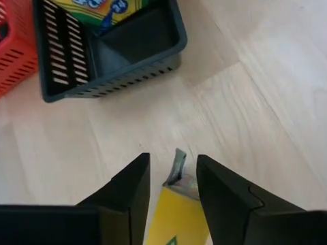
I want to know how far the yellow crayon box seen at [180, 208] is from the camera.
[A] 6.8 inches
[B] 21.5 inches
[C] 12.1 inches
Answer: [A]
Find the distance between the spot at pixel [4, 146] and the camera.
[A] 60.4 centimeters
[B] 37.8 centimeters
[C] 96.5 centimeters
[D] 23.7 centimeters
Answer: [D]
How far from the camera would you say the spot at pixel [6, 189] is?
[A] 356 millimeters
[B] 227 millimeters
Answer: [B]
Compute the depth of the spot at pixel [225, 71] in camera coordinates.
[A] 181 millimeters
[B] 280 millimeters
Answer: [A]
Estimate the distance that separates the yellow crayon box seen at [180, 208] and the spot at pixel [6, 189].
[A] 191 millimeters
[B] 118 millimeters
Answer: [A]
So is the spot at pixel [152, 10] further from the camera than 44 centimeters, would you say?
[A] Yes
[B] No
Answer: [B]
